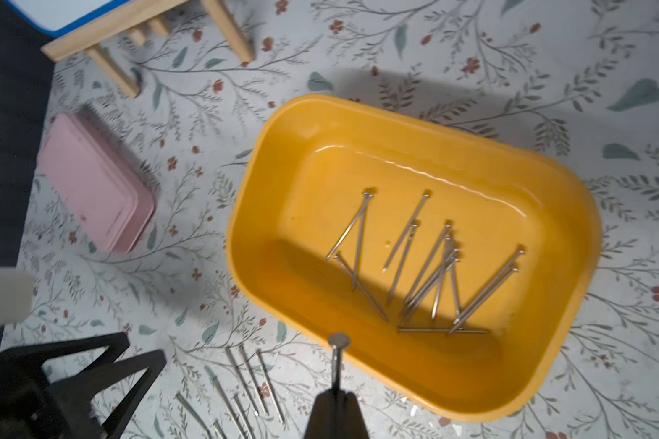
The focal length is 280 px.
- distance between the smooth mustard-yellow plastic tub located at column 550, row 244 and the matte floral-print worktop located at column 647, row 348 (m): 0.094
